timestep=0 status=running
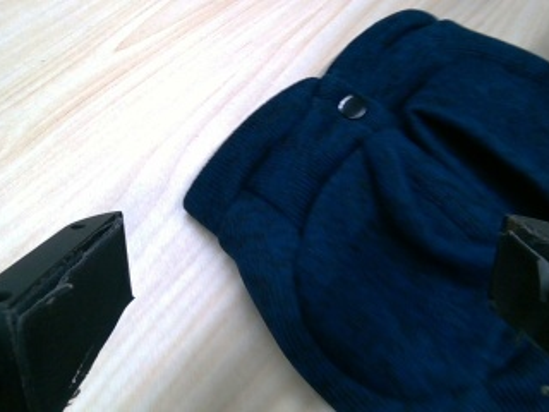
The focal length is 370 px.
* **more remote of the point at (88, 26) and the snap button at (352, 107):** The point at (88, 26).
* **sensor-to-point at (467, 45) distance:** 0.19 meters.
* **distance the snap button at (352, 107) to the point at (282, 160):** 0.04 meters.
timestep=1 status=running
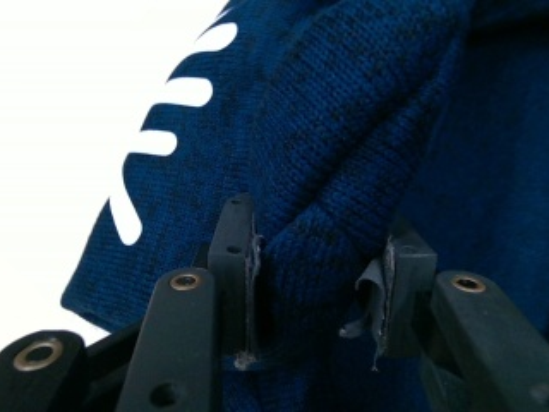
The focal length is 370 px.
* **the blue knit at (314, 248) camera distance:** 0.08 meters.
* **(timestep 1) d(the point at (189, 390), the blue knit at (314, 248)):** 0.04 meters.
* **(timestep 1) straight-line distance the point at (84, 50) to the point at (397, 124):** 0.22 meters.
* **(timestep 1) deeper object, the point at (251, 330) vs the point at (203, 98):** The point at (203, 98).
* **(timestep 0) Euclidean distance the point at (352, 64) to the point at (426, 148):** 0.06 meters.
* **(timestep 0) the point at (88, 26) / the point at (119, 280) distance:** 0.18 meters.
